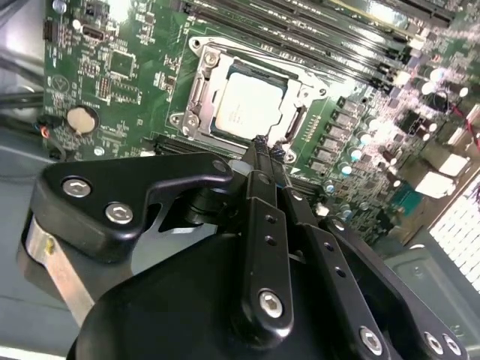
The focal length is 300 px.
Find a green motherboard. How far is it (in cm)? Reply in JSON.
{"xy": [362, 76], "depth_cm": 20.5}
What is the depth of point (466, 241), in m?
0.198
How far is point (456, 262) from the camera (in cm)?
20.1
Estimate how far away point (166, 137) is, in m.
0.228
